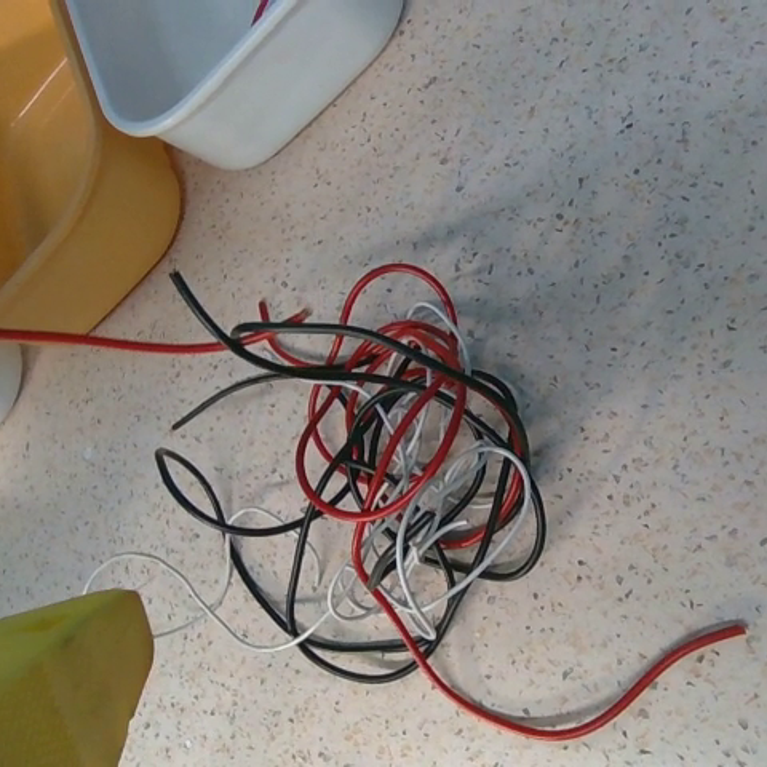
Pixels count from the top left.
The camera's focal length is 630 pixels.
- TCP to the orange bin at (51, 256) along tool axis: 23.8 cm
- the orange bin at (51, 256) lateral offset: left: 20.1 cm
